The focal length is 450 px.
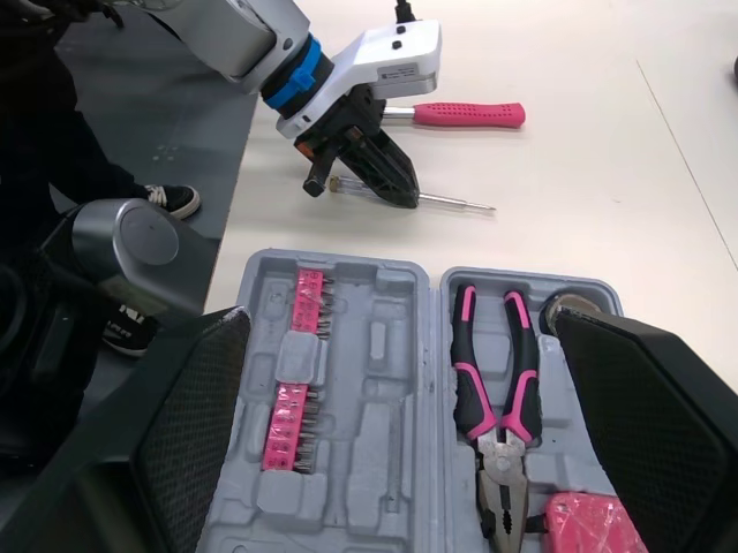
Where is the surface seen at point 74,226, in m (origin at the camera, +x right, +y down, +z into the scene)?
(-0.248, -0.044, 0.377)

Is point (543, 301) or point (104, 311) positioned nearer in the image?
point (543, 301)

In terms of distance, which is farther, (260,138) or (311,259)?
(260,138)

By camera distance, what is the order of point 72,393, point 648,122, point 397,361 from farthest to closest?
1. point 648,122
2. point 72,393
3. point 397,361

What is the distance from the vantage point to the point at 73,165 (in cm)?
93.7

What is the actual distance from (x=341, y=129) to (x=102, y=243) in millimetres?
225

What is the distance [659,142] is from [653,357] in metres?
0.433

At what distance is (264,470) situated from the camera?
23.1cm

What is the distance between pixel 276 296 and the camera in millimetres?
296

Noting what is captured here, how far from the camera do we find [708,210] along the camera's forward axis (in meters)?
0.371

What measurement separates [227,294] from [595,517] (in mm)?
248

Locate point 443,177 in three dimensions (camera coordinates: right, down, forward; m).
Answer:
(0.059, -0.082, 0.366)

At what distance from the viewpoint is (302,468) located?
23.6 centimetres

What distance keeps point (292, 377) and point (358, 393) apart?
0.127ft

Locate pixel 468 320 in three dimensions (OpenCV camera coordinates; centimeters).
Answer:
(6.1, 2.6, 28.0)

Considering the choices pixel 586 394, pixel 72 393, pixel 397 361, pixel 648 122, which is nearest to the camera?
pixel 586 394

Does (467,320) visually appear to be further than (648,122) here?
No

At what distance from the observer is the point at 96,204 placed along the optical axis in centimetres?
39.3

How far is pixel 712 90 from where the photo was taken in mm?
465

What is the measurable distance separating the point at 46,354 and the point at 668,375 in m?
0.358

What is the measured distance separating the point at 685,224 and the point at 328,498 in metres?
0.342

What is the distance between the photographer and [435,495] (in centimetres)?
22.9

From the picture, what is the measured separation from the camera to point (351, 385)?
264 mm
